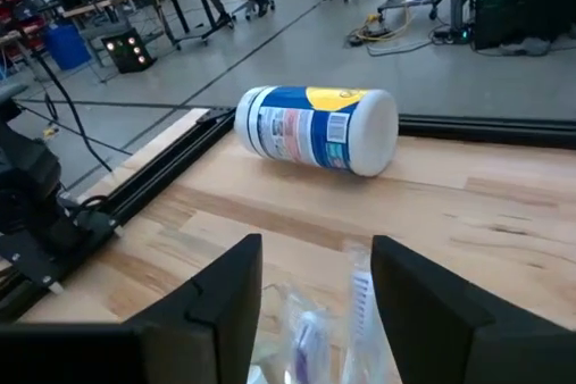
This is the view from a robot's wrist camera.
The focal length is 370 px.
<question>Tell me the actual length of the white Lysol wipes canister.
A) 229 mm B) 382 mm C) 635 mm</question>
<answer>A</answer>
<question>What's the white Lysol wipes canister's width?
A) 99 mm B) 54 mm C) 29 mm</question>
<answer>A</answer>
